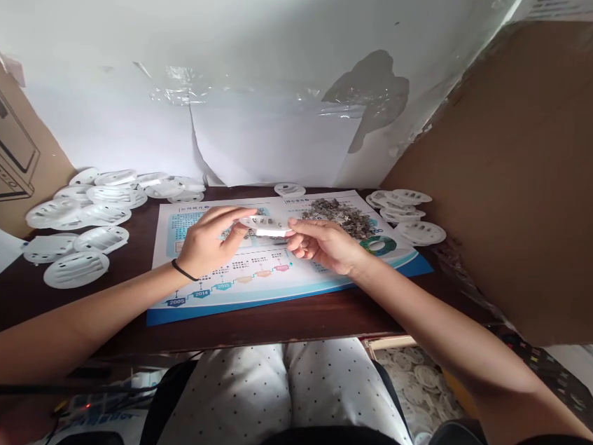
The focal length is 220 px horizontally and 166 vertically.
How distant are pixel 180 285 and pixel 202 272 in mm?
33

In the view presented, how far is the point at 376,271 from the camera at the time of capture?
0.877 ft

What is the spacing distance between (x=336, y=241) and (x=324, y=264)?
54mm

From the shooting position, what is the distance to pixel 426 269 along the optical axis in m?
0.376

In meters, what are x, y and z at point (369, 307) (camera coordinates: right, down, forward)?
(0.100, 0.155, 0.309)

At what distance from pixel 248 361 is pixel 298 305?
0.213 metres

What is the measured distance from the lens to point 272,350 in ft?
1.331

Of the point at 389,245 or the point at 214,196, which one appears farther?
the point at 214,196

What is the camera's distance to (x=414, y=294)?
0.260 metres

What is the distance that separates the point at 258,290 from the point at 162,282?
0.388 ft

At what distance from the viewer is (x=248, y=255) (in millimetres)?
346

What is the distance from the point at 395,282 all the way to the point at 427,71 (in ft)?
1.381

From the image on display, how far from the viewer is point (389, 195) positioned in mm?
461

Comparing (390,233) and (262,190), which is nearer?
(390,233)

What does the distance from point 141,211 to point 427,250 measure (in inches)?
20.92

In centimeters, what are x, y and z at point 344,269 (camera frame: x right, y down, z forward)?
(5.9, 7.8, 27.9)

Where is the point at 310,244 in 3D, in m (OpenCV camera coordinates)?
(0.018, 0.040, 0.304)

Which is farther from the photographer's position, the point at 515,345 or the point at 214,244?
the point at 515,345

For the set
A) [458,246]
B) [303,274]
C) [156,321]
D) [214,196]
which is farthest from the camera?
[214,196]

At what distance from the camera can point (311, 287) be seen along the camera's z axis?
311 mm

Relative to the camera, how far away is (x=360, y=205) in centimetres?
49.8

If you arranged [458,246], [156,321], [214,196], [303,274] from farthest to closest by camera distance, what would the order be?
[214,196]
[458,246]
[303,274]
[156,321]

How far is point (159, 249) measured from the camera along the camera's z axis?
32.8 centimetres
